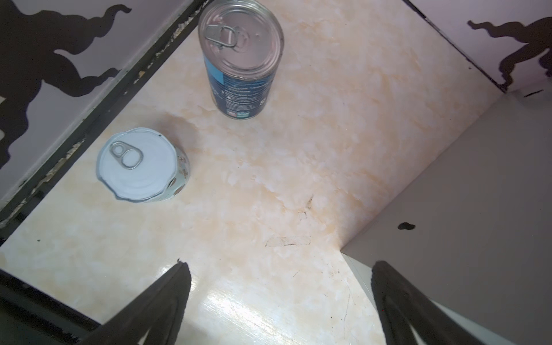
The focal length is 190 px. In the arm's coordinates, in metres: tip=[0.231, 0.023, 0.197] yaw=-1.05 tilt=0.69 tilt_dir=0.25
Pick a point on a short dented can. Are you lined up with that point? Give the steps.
Short dented can: pixel (140, 164)
Going straight down, the gripper lands at: (248, 229)
Error right in the picture ~ -0.119 m
Error up in the picture ~ 0.072 m
Picture right, in the arm's axes = (cos(yaw), sin(yaw)) = (cos(-1.05), sin(-1.05)) = (0.498, -0.867)
Picture up, in the arm's axes = (-sin(yaw), cos(yaw)) = (0.867, 0.498)
Move = error right * picture right + error up * picture up = -0.119 * (0.498, -0.867) + 0.072 * (0.867, 0.498) = (0.003, 0.139) m
Target = tip + move = (0.231, 0.023) + (0.003, 0.139) = (0.234, 0.162) m
Length of the move = sqrt(0.003**2 + 0.139**2) = 0.139 m
Lined up (within 0.02 m)? 0.139 >= 0.02, so no
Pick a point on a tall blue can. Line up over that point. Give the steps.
Tall blue can: pixel (241, 59)
Going straight down, the gripper lands at: (248, 229)
Error right in the picture ~ -0.019 m
Error up in the picture ~ 0.165 m
Picture right, in the arm's axes = (cos(yaw), sin(yaw)) = (cos(-1.05), sin(-1.05)) = (0.498, -0.867)
Picture up, in the arm's axes = (-sin(yaw), cos(yaw)) = (0.867, 0.498)
Move = error right * picture right + error up * picture up = -0.019 * (0.498, -0.867) + 0.165 * (0.867, 0.498) = (0.134, 0.099) m
Target = tip + move = (0.231, 0.023) + (0.134, 0.099) = (0.365, 0.122) m
Length of the move = sqrt(0.134**2 + 0.099**2) = 0.167 m
Lined up before moving (within 0.02 m)? 0.167 >= 0.02, so no
